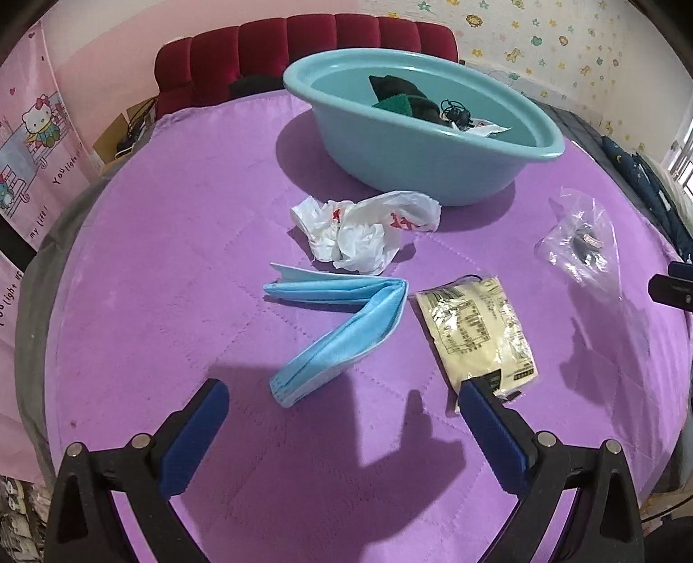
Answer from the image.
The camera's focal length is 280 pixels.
Query: Which is closer to the camera if you compare the yellow sealed packet located at column 480, row 330 and the purple table located at column 166, row 260?
Result: The yellow sealed packet
Query: Which is closer to the camera if you compare the crumpled white plastic bag located at column 365, row 231 and the point at column 281, row 387?
Result: The point at column 281, row 387
Query: Which is closer to the camera if you compare the teal basin located at column 419, row 138 and the point at column 470, row 96?
Result: The teal basin located at column 419, row 138
Query: Which is closer to the camera if you compare the point at column 389, row 193 and the point at column 153, row 214?
Result: The point at column 389, row 193
